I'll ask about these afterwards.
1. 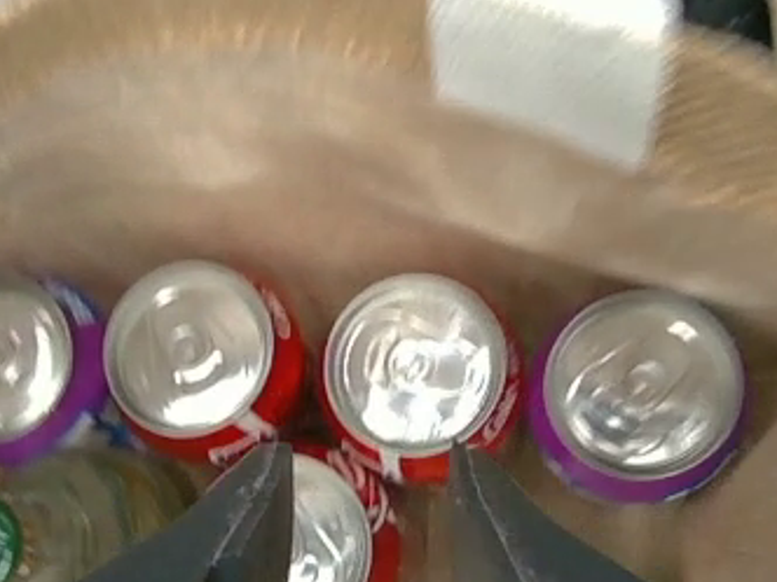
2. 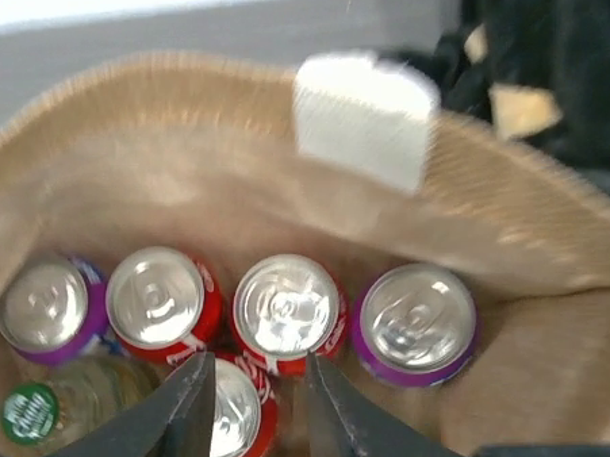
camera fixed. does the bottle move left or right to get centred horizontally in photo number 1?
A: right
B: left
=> A
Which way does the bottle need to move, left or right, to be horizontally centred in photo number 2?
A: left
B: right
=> B
